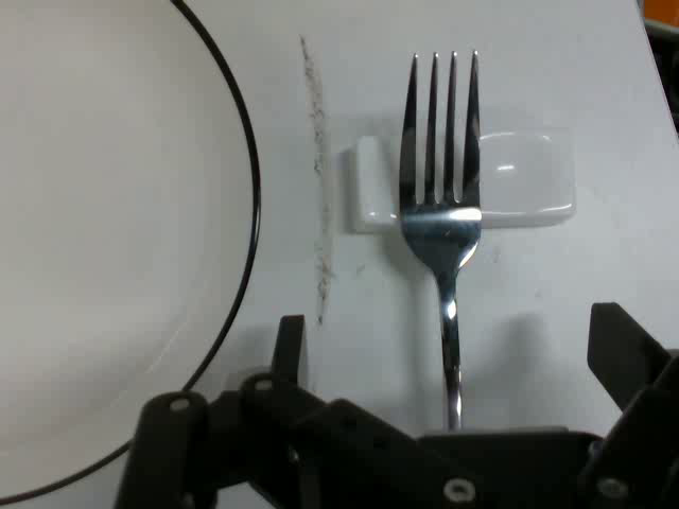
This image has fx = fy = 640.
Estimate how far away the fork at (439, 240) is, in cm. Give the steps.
Real span ≈ 2.5 cm
Opposite edges: (406, 241), (478, 240)
Span in pixels = √((478 - 406)² + (241 - 240)²) = 72 px
Distance from the camera = focal length × real span / span in pixels = 640 × 2.5 / 72 = 22.2 cm
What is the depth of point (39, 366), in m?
0.218
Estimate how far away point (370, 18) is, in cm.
24.2
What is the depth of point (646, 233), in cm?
24.2
